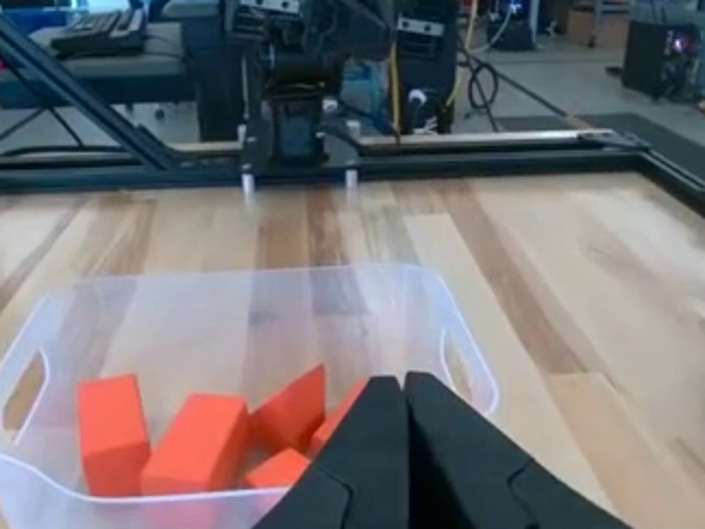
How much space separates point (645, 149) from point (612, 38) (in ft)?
16.295

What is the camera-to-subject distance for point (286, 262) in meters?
0.567

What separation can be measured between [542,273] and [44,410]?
37.3cm

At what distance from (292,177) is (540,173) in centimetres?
27.0

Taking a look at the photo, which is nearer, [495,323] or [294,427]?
[294,427]

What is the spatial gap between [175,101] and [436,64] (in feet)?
2.098

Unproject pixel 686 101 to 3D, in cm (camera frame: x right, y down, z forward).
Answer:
(233.1, -113.8, 504.6)

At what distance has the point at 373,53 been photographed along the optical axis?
51.2cm

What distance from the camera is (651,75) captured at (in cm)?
510.6

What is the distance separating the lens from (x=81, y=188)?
73.4 centimetres

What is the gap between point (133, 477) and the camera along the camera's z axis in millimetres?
310

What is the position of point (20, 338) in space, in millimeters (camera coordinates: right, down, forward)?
(-147, 33, 304)

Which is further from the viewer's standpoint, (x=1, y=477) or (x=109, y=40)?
(x=109, y=40)

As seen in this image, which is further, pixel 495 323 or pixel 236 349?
pixel 495 323

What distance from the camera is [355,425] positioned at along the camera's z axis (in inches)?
3.35

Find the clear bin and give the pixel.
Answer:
(218, 425)

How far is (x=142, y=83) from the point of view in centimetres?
110.4

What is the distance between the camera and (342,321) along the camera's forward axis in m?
0.376
